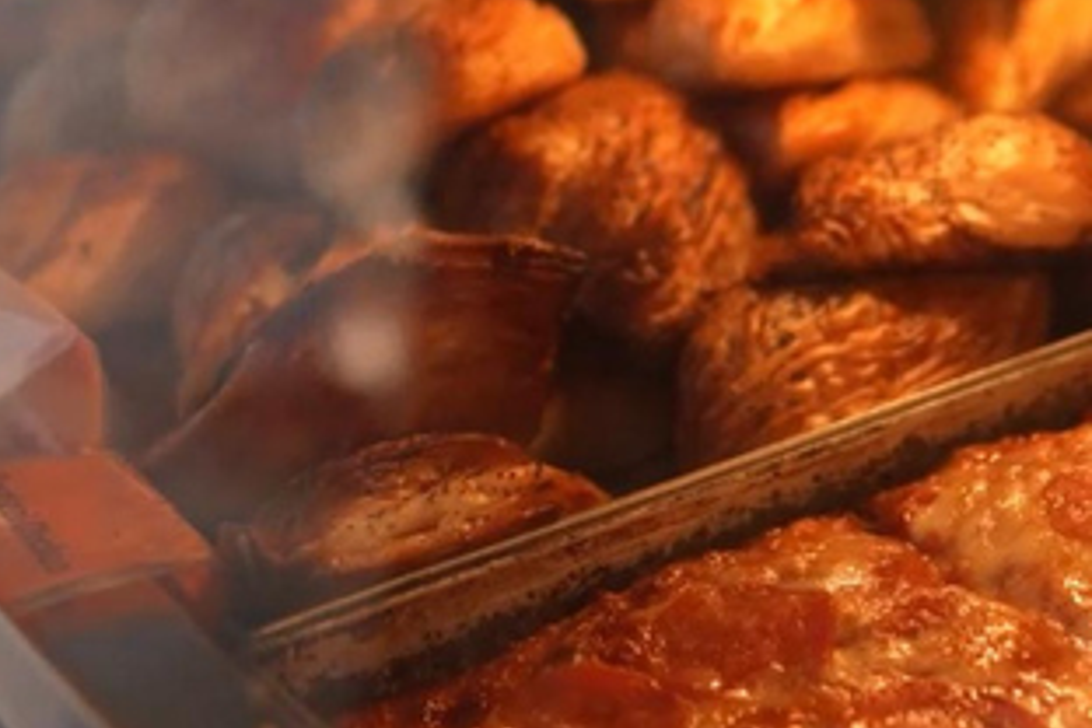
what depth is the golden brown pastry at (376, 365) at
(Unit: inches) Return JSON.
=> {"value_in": 30.8}
